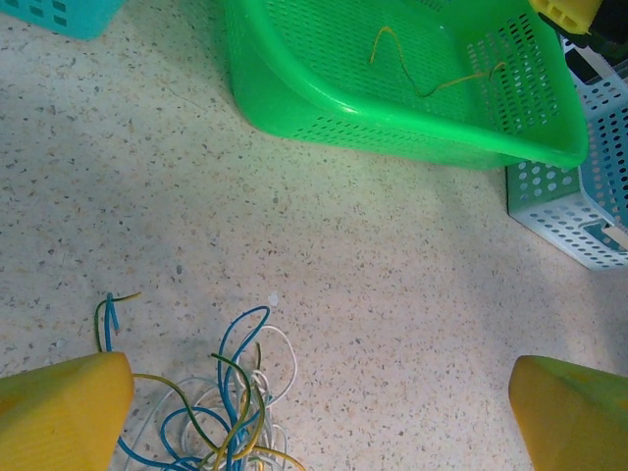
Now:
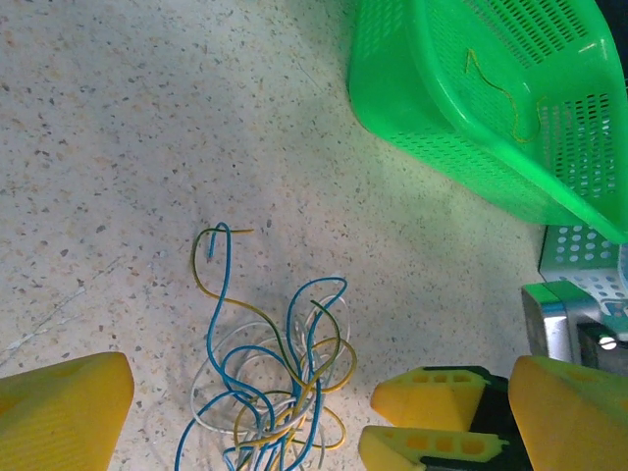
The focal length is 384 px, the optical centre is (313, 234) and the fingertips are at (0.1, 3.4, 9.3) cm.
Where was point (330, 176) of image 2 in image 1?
[238, 196]
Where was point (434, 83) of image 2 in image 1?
[292, 78]
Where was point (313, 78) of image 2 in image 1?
[192, 100]
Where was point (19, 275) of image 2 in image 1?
out of view
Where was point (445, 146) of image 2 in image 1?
[350, 128]
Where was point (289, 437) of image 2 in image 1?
out of view
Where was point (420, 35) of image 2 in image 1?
[259, 34]
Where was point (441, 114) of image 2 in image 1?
[315, 105]
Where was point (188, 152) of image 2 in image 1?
[62, 226]
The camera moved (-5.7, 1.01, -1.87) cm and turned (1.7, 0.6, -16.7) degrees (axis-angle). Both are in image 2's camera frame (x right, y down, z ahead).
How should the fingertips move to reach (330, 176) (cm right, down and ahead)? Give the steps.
Same point in image 1: (238, 196)
Lens distortion: small
Corrected for the turn = (238, 196) rotated by (-1.7, -0.6, 16.7) degrees = (247, 187)
Shift in x = 247 - 330 = -83 px
Pixels from centre = 247 - 313 = -66 px
Depth = (focal length * move right - pixels from centre * move ahead) / shift = (384 * (-5.7) - (-66) * (-1.87)) / (-83) = (-2188.8 - 123.42) / (-83) = -2312.22 / (-83) = 27.9 cm
Right of the camera = (x - centre x) * depth / focal length = (330 - 313) * 27.9 / 384 = 1.2 cm
Down from the camera = (y - centre y) * depth / focal length = (176 - 234) * 27.9 / 384 = -4.2 cm
From the fingertips = (right, down, depth) - fingertips = (1.2, -4.2, 27.9) - (0.1, 3.4, 9.3) = (1.1, -7.6, 18.6) cm
Would the fingertips close on that exact spot? no
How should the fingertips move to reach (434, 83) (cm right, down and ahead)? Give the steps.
Same point in image 1: (292, 78)
Lens distortion: small
Corrected for the turn = (292, 78) rotated by (-1.7, -0.6, 16.7) degrees = (332, 91)
Shift in x = 332 - 434 = -102 px
Pixels from centre = 332 - 313 = 19 px
Depth = (focal length * move right - pixels from centre * move ahead) / shift = (384 * (-5.7) - 19 * (-1.87)) / (-102) = (-2188.8 - (-35.53)) / (-102) = -2153.27 / (-102) = 21.1 cm
Right of the camera = (x - centre x) * depth / focal length = (434 - 313) * 21.1 / 384 = 6.6 cm
Down from the camera = (y - centre y) * depth / focal length = (83 - 234) * 21.1 / 384 = -8.3 cm
From the fingertips = (right, down, depth) - fingertips = (6.6, -8.3, 21.1) - (0.1, 3.4, 9.3) = (6.5, -11.7, 11.8) cm
Would the fingertips close on that exact spot? no
